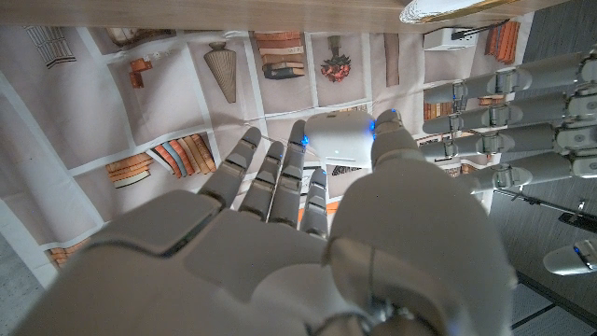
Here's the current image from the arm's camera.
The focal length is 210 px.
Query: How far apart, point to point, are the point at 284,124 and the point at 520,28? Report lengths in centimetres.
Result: 88.9 cm
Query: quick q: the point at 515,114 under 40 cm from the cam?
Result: Yes
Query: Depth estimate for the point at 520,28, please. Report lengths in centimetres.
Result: Somewhere near 73.0 cm.
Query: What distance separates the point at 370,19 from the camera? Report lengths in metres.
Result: Depth: 0.513 m.
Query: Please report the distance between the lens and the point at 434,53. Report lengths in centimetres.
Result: Depth: 71.2 cm.
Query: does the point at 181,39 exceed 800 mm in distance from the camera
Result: No
